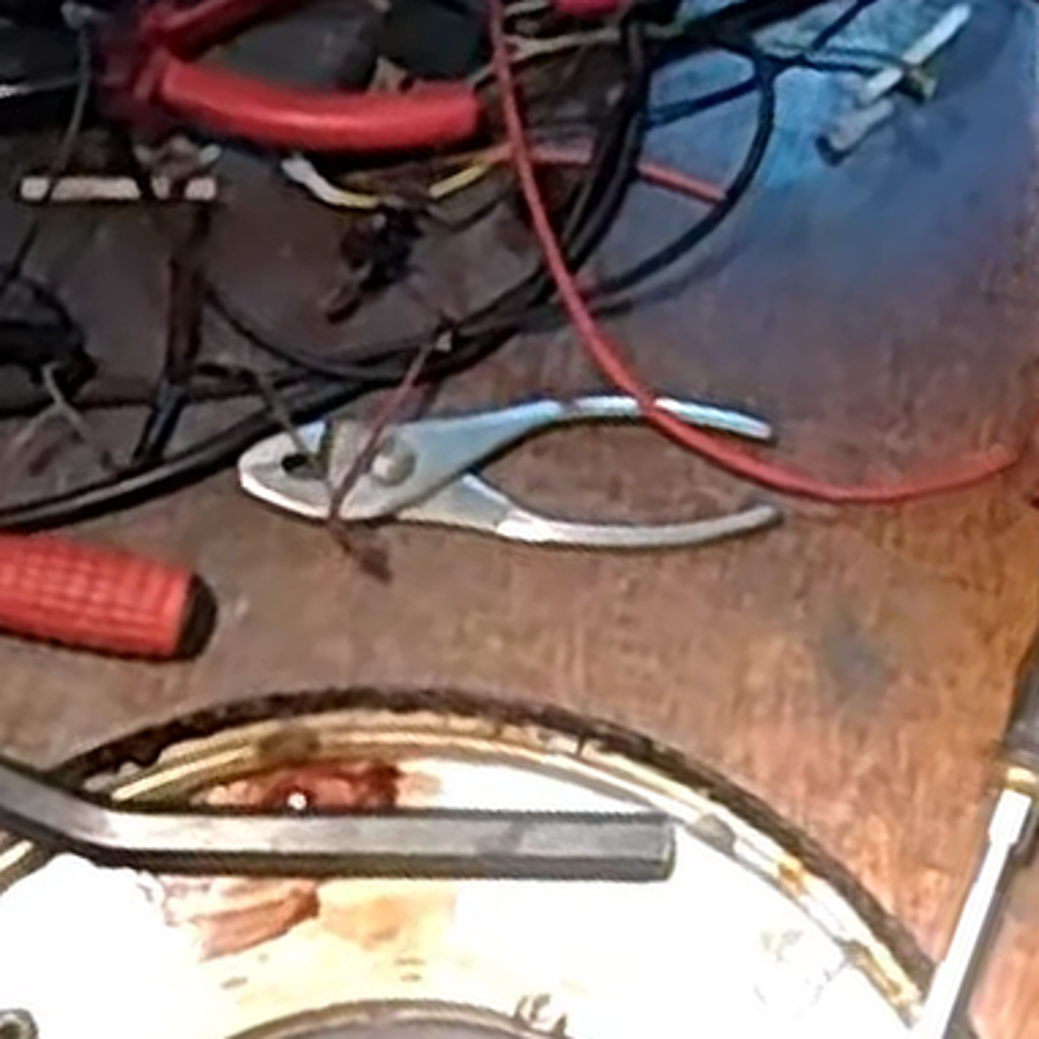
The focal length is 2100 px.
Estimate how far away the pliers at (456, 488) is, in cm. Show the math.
Opposite edges: (236, 474), (779, 508)
Actual size across the view ≈ 13.1 cm
Size in the image = sqrt((779 - 236)^2 + (508 - 474)^2) = 544 px
Depth = focal length * actual size / size in the image = 2100 * 13.1 / 544 = 50.6 cm
